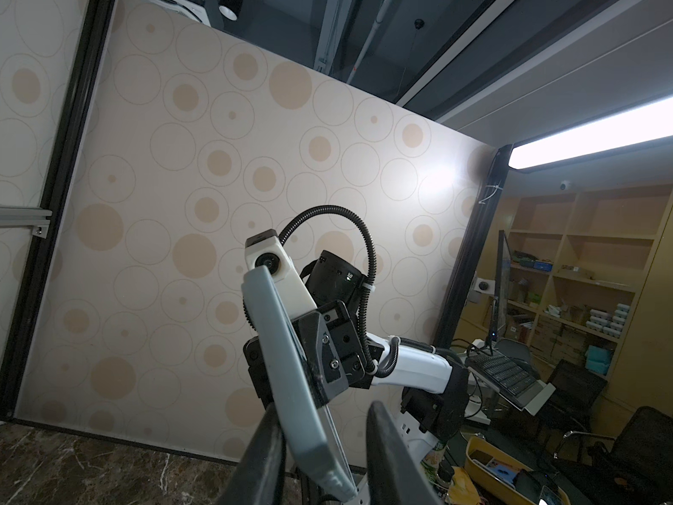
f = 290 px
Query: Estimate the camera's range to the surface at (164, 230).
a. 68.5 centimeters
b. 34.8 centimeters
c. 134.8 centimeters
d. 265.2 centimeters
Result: a
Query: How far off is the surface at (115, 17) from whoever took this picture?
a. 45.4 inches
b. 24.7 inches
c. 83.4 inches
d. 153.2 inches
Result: b
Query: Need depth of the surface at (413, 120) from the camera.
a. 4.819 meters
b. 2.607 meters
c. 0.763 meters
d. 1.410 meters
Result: c
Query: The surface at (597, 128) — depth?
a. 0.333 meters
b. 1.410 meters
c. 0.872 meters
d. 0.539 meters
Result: d
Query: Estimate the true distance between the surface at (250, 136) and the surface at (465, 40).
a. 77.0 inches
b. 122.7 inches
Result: a
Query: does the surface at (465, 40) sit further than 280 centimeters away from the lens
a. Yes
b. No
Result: b
